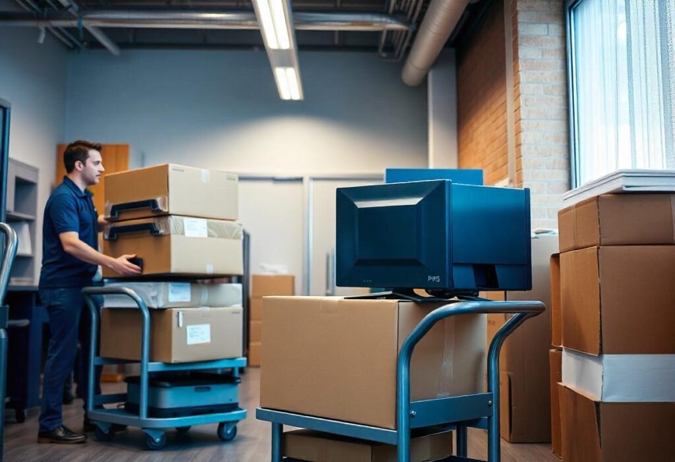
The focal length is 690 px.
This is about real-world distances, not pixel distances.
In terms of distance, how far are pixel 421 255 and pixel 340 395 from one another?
0.45 metres

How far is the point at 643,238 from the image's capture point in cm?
214

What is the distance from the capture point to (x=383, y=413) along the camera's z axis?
1.82 meters

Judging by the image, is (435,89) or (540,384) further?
(435,89)

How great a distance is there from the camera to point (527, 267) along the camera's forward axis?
6.71 ft

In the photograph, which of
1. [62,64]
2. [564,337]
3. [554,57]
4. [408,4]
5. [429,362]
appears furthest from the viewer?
[62,64]

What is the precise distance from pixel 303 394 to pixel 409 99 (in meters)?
5.59

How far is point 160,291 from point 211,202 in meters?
0.51

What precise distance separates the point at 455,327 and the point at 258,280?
4833 millimetres

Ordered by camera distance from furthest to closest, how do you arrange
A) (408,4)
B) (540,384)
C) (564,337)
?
(408,4), (540,384), (564,337)

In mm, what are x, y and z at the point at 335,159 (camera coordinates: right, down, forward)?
(-24, -743, 7211)

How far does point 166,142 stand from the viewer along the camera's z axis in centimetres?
713

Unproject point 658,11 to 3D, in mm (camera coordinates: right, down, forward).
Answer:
(1442, -987, 3105)

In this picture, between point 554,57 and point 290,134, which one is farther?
point 290,134

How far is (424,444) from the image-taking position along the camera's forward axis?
6.66 feet

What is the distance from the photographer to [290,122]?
7238 mm

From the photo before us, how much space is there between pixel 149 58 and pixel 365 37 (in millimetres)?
2277

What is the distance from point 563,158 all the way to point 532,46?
0.75m

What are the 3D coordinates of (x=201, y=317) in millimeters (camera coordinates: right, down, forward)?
(-660, 419, 3350)

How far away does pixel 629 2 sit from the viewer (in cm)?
343

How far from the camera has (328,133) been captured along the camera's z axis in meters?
7.23

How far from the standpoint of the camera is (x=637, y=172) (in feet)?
6.96

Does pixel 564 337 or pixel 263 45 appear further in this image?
pixel 263 45
